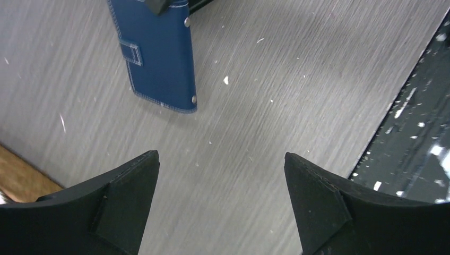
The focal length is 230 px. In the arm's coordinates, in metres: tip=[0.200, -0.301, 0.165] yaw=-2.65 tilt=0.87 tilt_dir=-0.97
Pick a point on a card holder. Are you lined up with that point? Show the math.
Card holder: at (155, 42)
Going straight down, the gripper lands at: (237, 141)
Error right in the image ≈ -0.060 m
Error up in the image ≈ 0.090 m
Image right, in the arm's axes = (cos(yaw), sin(yaw)) = (cos(-2.65), sin(-2.65)) = (-0.882, -0.472)
Image up, in the arm's axes = (-sin(yaw), cos(yaw)) = (0.472, -0.882)
Move = error right × image right + error up × image up = -0.060 × (-0.882, -0.472) + 0.090 × (0.472, -0.882) = (0.095, -0.051) m
Goal = tip + move = (0.200, -0.301) + (0.095, -0.051) = (0.295, -0.352) m
Distance to move = √(0.095² + (-0.051)²) = 0.108 m
Lined up (within 0.02 m)? 0.108 ≥ 0.02, so no
